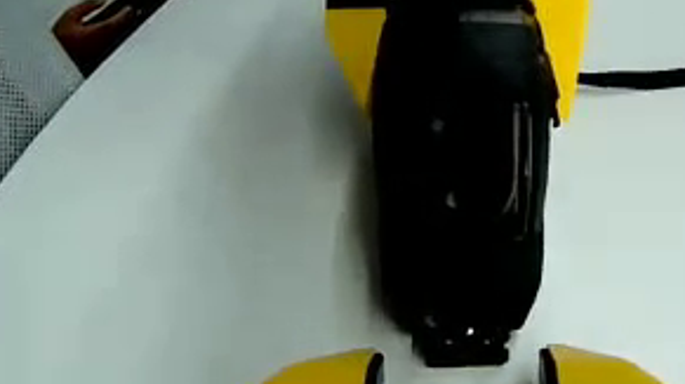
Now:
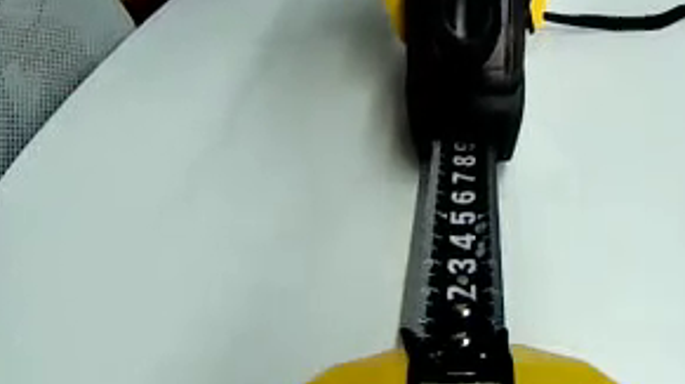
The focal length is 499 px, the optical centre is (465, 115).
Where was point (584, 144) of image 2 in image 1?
[622, 258]
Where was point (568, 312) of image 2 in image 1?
out of view
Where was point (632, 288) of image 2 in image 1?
out of view
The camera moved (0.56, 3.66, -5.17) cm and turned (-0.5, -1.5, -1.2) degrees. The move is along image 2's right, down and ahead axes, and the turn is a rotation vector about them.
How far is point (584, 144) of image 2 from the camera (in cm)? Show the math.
Same point in image 1: (622, 258)
Lens distortion: too large to triangulate
Depth by eye ~ 21.3 cm
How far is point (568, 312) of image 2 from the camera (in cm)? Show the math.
Same point in image 1: out of view, so can't triangulate
Depth by eye ~ 14.8 cm
